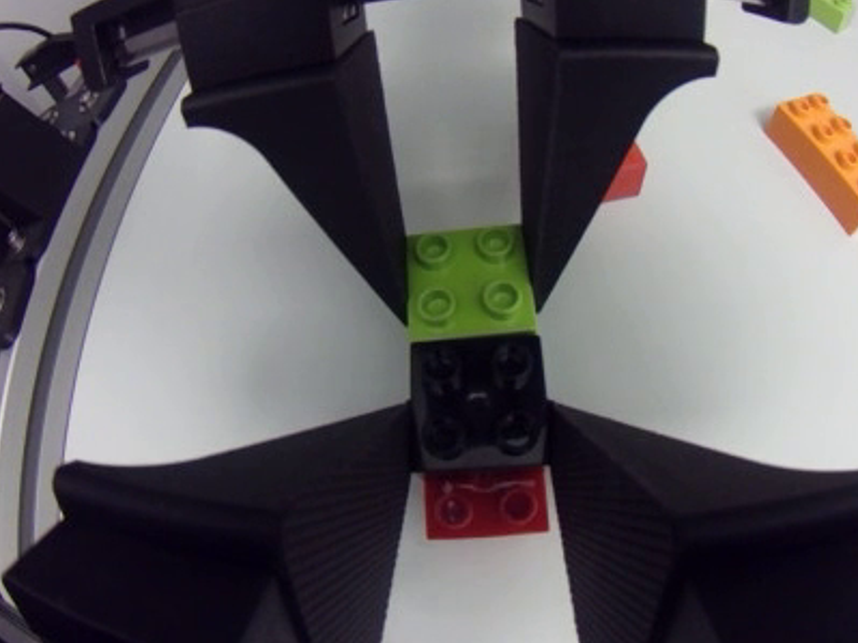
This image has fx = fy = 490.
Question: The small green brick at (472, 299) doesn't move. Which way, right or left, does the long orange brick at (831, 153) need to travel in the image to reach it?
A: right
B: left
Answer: B: left

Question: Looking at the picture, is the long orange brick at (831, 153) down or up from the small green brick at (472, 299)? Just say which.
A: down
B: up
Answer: B: up

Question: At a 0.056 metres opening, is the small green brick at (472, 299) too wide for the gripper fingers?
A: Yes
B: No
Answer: B: No

